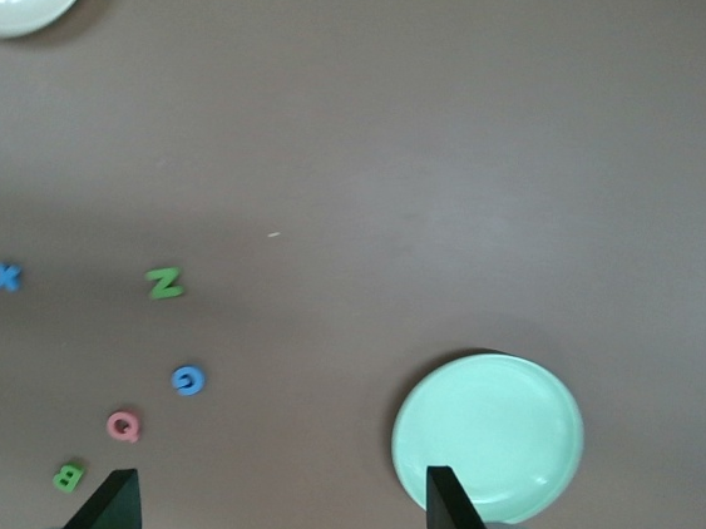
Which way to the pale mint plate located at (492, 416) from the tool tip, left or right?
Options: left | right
right
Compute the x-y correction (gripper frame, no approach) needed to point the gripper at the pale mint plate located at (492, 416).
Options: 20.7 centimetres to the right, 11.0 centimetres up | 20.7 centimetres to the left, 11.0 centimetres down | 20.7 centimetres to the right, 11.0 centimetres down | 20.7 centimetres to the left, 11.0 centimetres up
20.7 centimetres to the right, 11.0 centimetres down
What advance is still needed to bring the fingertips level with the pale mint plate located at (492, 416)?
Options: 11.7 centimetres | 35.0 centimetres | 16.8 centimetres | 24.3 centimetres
35.0 centimetres
